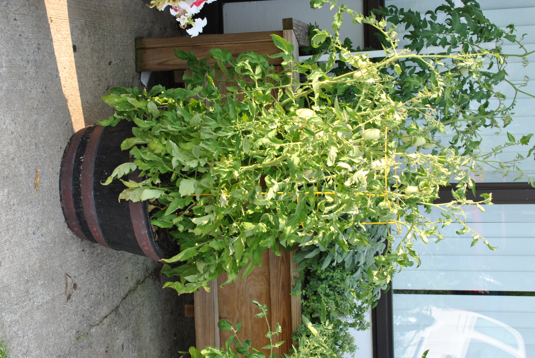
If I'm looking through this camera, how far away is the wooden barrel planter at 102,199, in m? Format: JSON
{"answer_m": 1.625}
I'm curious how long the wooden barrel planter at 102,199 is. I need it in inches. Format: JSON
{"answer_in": 22.8}
